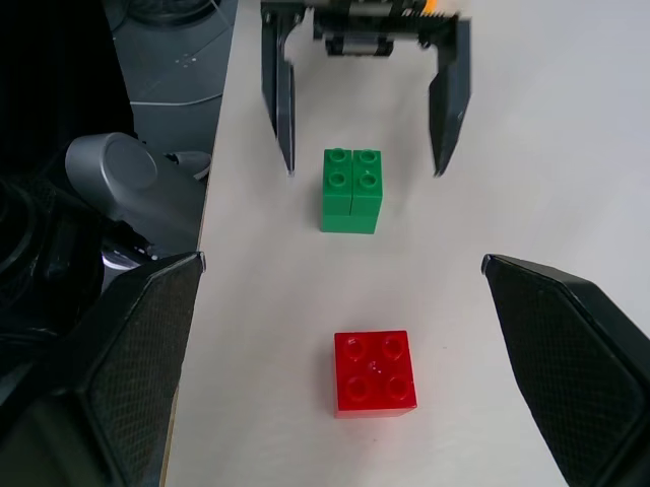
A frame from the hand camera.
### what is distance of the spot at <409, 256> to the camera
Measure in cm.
about 22.7 cm

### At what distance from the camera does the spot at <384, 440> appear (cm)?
about 18.0 cm

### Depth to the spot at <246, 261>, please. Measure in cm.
about 22.3 cm

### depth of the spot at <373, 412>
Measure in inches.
about 6.3 in

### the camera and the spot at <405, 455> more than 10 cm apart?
yes

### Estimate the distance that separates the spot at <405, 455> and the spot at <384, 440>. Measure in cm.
about 1.1 cm

